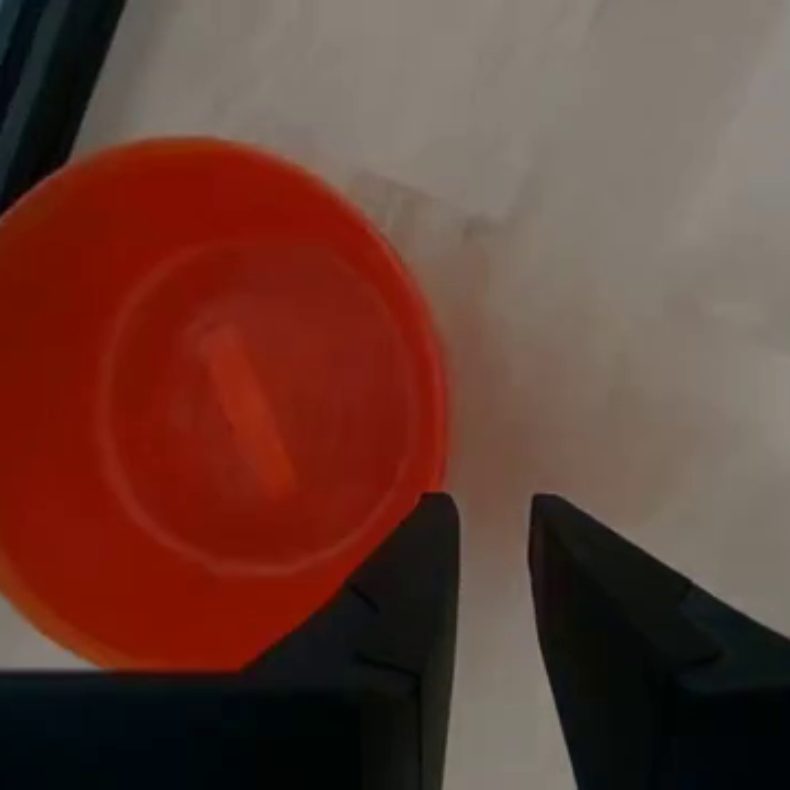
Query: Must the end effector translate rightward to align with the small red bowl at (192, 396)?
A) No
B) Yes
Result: A)
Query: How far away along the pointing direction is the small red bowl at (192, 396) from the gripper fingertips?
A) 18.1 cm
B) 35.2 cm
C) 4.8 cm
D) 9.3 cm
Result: D)
